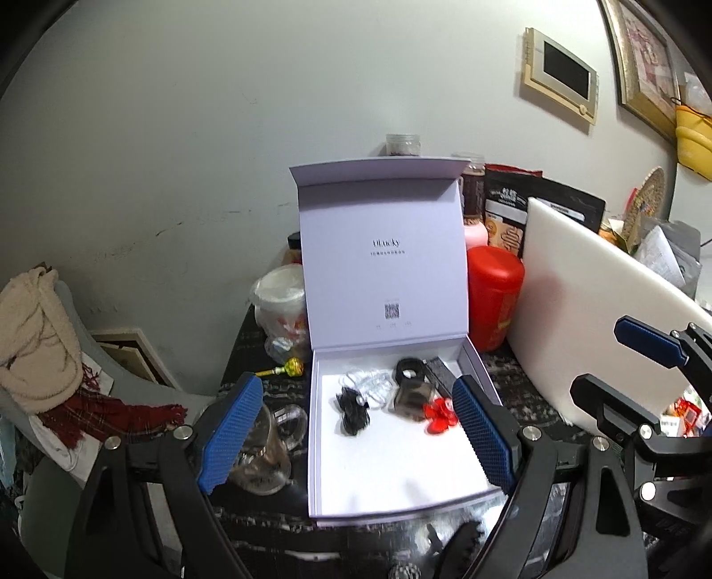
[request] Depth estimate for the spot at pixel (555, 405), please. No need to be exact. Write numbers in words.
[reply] twelve inches
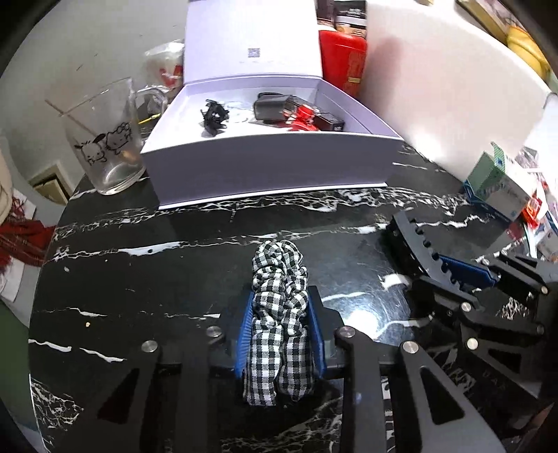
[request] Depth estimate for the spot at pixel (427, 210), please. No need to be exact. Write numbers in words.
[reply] seven inches
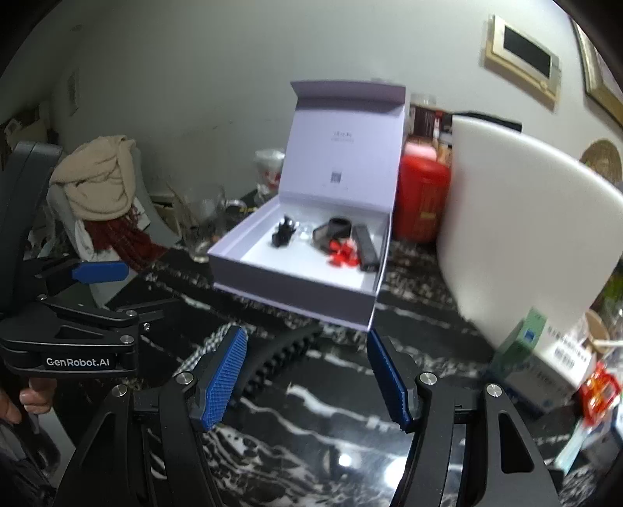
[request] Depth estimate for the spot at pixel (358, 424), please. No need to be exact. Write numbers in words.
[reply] seven inches
